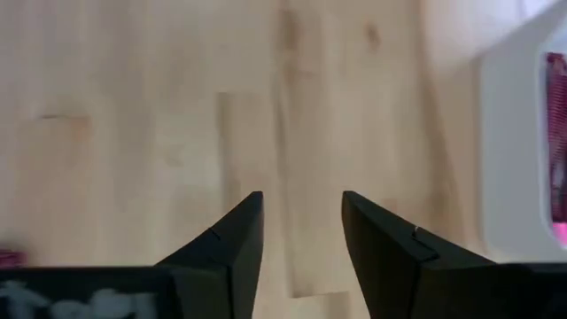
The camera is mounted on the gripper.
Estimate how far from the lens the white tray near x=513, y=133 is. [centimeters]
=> 20 cm.
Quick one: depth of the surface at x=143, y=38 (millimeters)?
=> 212 mm.
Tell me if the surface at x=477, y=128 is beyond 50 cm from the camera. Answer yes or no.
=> No.
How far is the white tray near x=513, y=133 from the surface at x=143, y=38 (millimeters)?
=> 276 mm.
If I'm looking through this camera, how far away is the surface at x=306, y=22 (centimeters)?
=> 23 cm.
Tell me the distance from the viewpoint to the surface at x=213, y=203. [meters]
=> 0.21 m.
